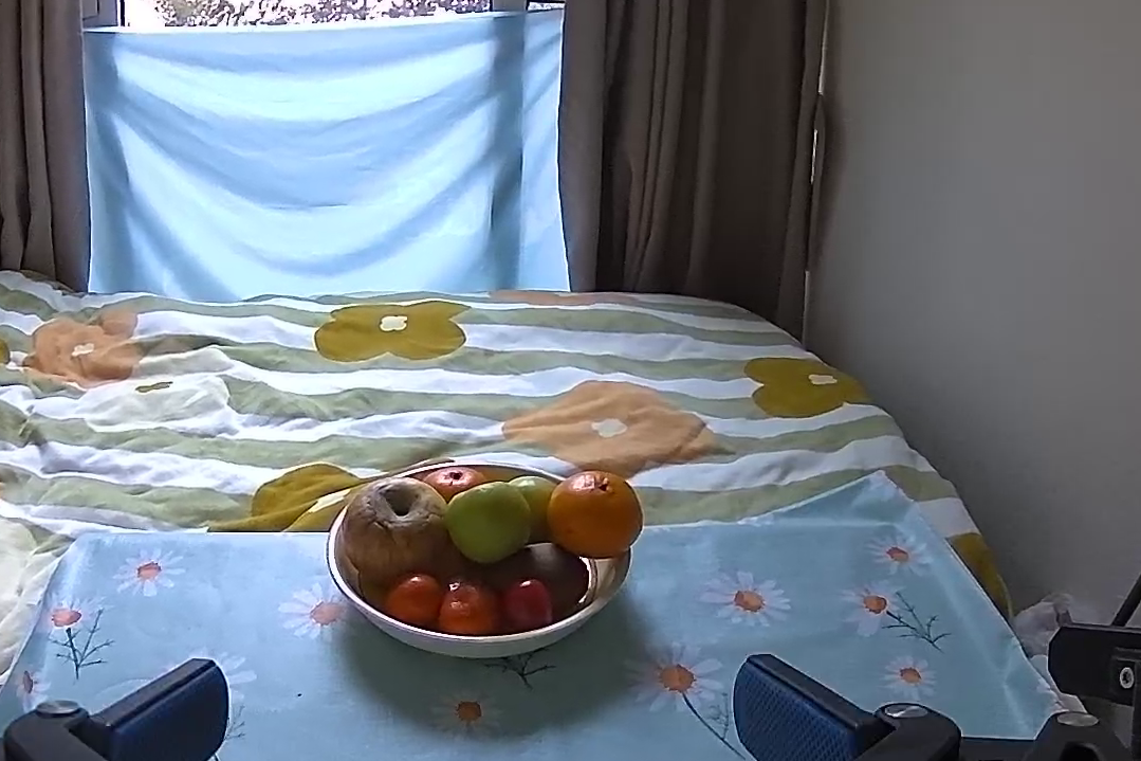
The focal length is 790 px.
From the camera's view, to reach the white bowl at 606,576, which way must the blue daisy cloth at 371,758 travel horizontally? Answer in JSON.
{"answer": "right"}

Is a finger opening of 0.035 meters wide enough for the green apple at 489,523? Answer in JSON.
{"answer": false}

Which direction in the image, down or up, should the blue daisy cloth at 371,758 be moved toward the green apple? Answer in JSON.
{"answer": "up"}

